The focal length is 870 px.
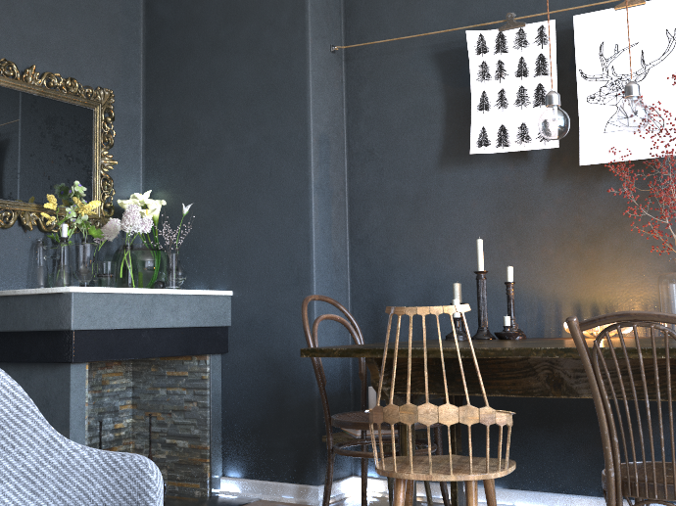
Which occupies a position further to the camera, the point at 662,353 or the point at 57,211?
the point at 57,211

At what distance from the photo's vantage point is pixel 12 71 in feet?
12.9

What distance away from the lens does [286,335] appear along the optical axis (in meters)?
4.08

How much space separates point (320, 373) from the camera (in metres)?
3.30

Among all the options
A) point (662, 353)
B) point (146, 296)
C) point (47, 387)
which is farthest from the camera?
point (146, 296)

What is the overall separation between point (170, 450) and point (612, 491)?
260 cm

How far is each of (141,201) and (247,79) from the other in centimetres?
84

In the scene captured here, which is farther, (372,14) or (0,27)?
(372,14)

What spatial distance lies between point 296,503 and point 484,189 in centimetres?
165

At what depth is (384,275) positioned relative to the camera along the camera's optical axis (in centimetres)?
416

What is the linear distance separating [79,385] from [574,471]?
6.73 feet

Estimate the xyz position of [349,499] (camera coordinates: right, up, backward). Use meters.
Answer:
(0.05, -1.13, -4.01)

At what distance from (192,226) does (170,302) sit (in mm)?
632

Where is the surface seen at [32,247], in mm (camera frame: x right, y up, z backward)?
(-1416, 28, -4024)

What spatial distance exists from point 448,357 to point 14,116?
2.44 metres

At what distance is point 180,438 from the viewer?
424cm

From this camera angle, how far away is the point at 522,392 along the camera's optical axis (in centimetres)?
272

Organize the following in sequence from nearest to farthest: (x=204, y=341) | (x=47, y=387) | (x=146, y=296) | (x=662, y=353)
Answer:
(x=662, y=353)
(x=47, y=387)
(x=146, y=296)
(x=204, y=341)

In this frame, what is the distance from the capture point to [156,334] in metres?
3.85

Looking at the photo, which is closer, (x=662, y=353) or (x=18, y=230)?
(x=662, y=353)

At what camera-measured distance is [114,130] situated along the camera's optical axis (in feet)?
14.6

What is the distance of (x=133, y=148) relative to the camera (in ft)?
15.1

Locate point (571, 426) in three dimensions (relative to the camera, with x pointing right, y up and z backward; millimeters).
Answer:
(971, -719, -3645)
